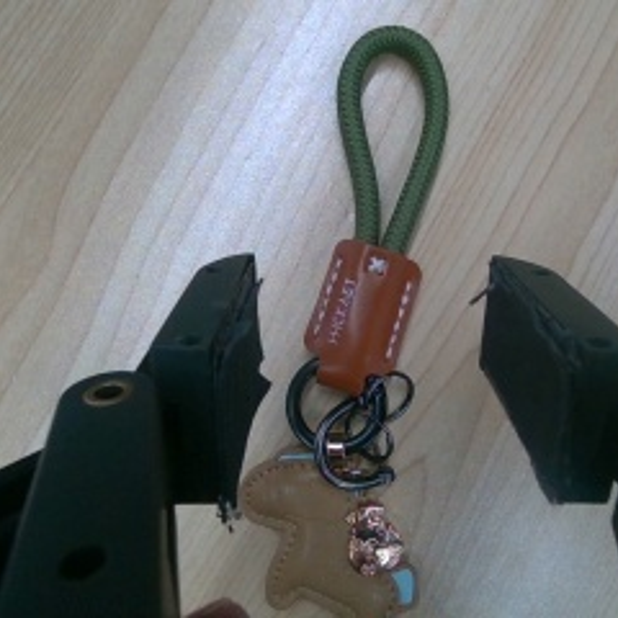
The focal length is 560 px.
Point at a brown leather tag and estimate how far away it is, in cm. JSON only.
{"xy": [359, 323], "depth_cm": 15.0}
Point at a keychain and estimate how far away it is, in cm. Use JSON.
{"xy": [338, 565], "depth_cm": 15.2}
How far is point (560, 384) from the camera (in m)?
0.081
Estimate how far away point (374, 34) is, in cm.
16.0
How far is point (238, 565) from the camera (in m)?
0.158
